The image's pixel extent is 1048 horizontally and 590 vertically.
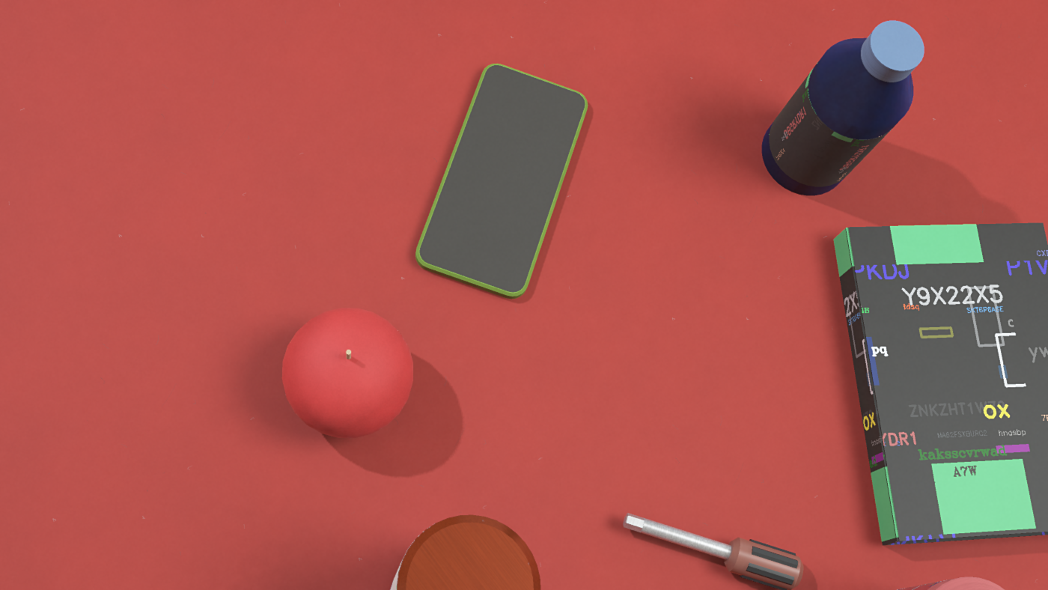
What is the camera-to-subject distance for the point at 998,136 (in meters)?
0.817

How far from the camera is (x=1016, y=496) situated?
71.9cm

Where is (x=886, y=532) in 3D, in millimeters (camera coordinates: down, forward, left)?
(137, 715, -209)

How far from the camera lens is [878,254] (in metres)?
0.755

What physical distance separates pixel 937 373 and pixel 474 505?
28.5 centimetres

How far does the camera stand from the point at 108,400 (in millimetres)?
686

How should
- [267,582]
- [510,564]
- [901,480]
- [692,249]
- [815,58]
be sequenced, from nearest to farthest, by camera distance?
[510,564] → [267,582] → [901,480] → [692,249] → [815,58]

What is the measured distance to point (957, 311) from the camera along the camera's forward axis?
75.0 centimetres

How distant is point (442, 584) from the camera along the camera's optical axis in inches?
22.08

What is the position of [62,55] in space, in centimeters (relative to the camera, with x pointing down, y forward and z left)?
(-14.3, 74.4, 27.6)

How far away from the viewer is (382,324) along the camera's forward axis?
2.178 feet

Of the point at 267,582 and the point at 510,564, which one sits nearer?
the point at 510,564

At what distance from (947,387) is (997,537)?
0.305ft

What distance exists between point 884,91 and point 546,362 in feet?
0.795

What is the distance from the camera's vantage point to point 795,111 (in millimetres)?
731

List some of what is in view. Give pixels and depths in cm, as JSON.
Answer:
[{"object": "screwdriver", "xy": [734, 554], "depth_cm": 68.9}, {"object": "book", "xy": [951, 376], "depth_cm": 73.7}]

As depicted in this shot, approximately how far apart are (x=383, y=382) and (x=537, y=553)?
134 millimetres

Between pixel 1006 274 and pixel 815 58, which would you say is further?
pixel 815 58
